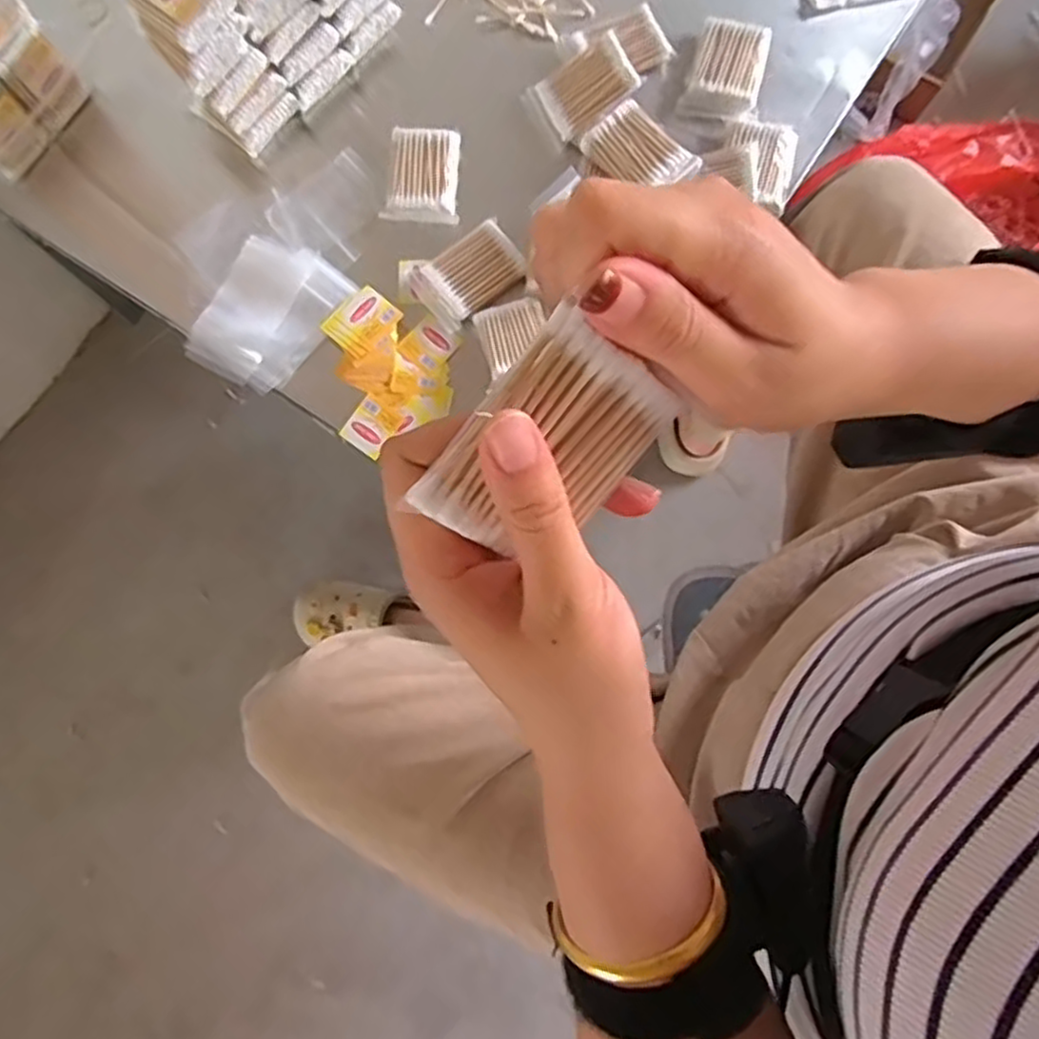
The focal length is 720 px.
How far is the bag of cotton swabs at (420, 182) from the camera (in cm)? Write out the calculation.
Opposite edges: (420, 127), (420, 223)
Real size ≈ 8.1 cm
Size in pixels = 223 − 127 = 96 px
Distance from the camera = focal length × real size ÷ size in pixels = 720 × 8.1 ÷ 96 = 60.8 cm
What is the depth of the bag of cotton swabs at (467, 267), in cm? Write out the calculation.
Opposite edges: (423, 306), (511, 240)
Real size ≈ 9.0 cm
Size in pixels = √((511 − 423)² + (306 − 240)²) = 110 px
Distance from the camera = focal length × real size ÷ size in pixels = 720 × 9.0 ÷ 110 = 58.9 cm
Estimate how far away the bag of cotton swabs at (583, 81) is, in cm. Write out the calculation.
Opposite edges: (543, 124), (627, 58)
Real size ≈ 9.0 cm
Size in pixels = √((627 − 543)² + (124 − 58)²) = 107 px
Distance from the camera = focal length × real size ÷ size in pixels = 720 × 9.0 ÷ 107 = 60.6 cm
